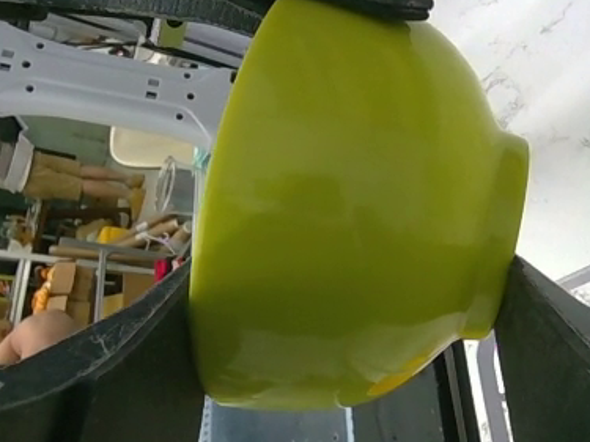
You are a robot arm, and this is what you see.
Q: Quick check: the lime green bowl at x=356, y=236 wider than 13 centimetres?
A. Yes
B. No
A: B
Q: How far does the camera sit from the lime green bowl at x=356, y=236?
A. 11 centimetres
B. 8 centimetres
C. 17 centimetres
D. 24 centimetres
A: A
